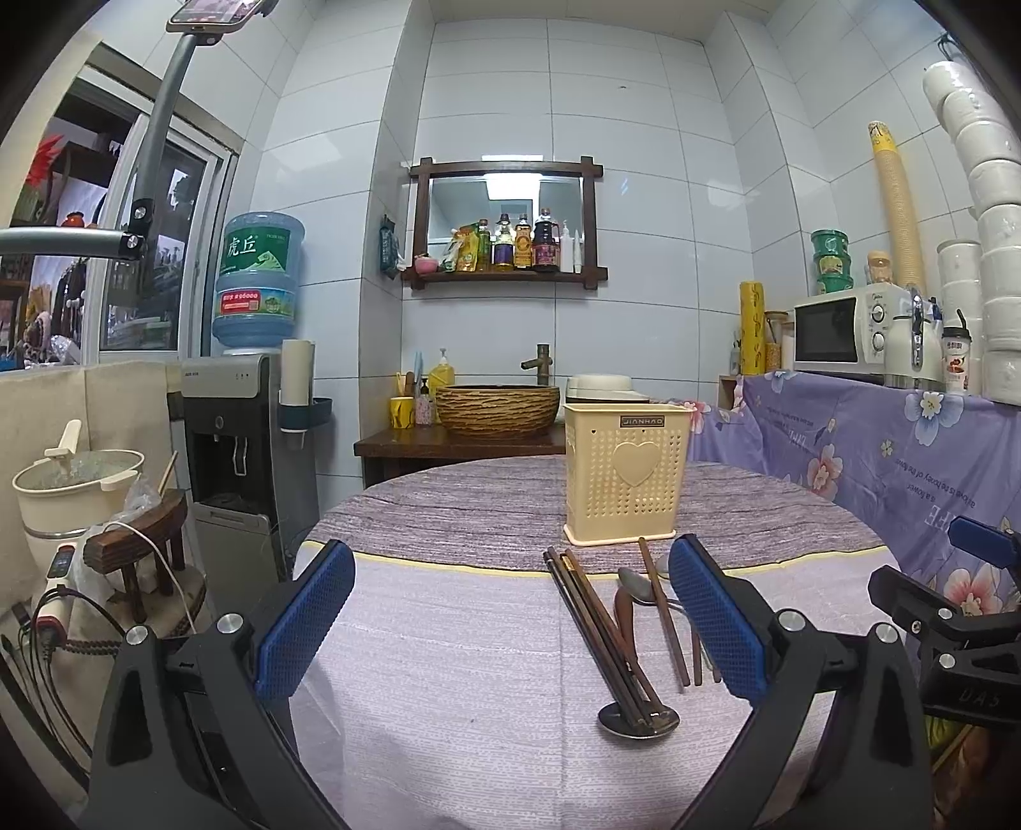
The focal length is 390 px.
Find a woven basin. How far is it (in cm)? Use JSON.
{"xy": [469, 410], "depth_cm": 107.1}
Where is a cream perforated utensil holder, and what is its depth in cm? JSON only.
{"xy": [625, 451], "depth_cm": 40.8}
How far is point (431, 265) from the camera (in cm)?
132.9
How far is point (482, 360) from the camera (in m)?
1.466
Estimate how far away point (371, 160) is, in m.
0.979
